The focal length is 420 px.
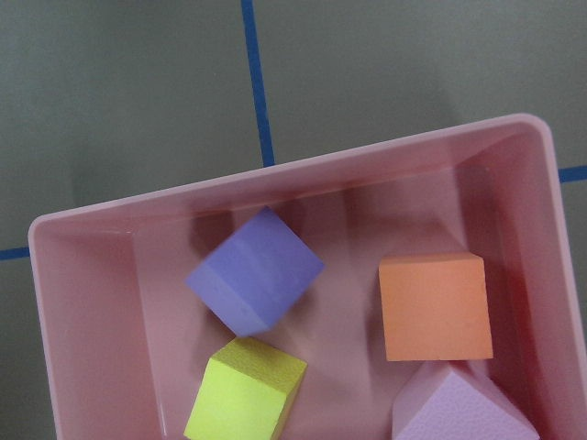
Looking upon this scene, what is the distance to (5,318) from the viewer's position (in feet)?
1.365

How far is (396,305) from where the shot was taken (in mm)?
268

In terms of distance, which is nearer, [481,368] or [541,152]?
[541,152]

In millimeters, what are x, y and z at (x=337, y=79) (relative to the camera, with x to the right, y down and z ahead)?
(35, -110, 335)

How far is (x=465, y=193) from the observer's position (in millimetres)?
309

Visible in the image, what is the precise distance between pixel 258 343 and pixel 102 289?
0.133m

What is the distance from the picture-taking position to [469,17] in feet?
1.022

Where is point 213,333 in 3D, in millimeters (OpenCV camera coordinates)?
(-68, 97, 358)

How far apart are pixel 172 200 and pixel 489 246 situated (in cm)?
22.5

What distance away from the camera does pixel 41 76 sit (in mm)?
404

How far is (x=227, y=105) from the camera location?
0.358 metres

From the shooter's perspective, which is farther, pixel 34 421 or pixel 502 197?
pixel 34 421

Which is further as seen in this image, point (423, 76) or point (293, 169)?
point (423, 76)

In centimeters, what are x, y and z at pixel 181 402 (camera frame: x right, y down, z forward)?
(-9.8, 16.0, 36.7)

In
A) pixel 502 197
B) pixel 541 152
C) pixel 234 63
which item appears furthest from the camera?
pixel 234 63

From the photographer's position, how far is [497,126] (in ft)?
0.713

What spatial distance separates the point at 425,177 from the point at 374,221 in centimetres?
5.0

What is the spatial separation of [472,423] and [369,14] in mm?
293

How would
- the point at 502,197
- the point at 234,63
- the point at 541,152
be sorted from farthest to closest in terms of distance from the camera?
the point at 234,63
the point at 502,197
the point at 541,152

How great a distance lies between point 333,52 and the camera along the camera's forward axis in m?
0.336

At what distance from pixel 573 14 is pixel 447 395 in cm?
27.4

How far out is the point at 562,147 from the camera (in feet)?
0.976

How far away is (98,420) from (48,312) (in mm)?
92
